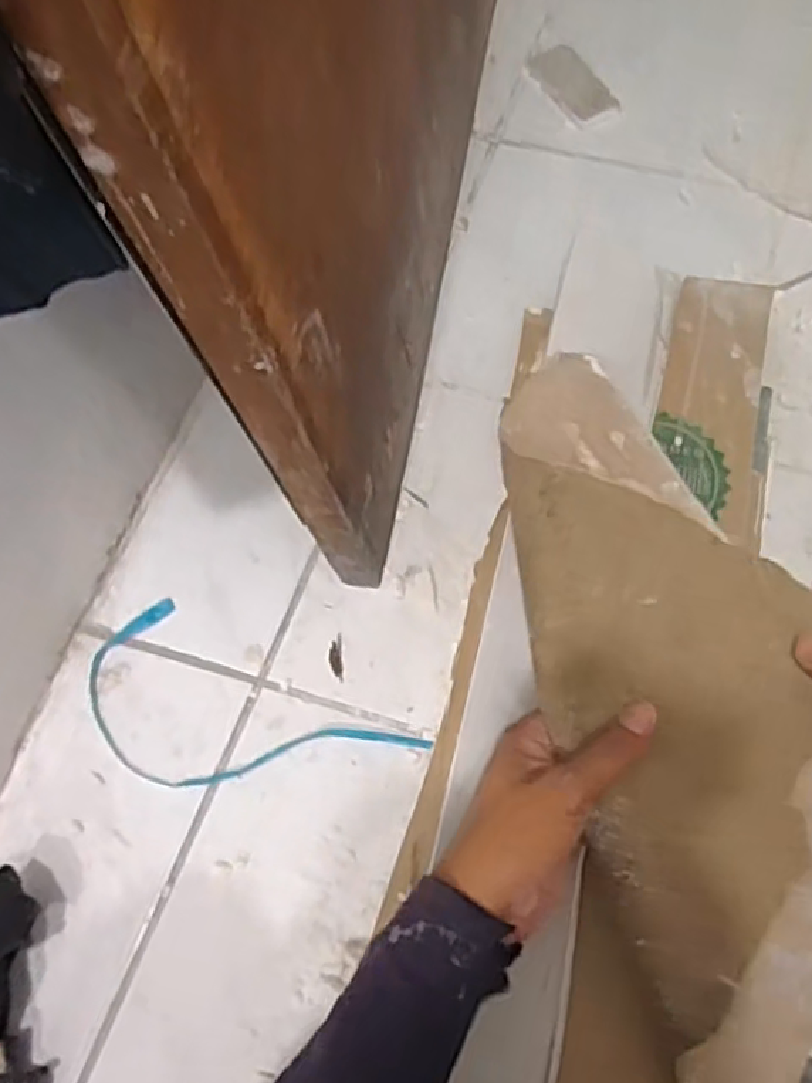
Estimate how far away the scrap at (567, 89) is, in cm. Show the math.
Opposite edges: (541, 50), (600, 117)
True size: about 9.5 cm
Apparent size = sqrt((600 - 541)^2 + (117 - 50)^2) = 89 px
Focal length: about 830 px
Depth = focal length * true size / apparent size = 830 * 9.5 / 89 = 88.6 cm
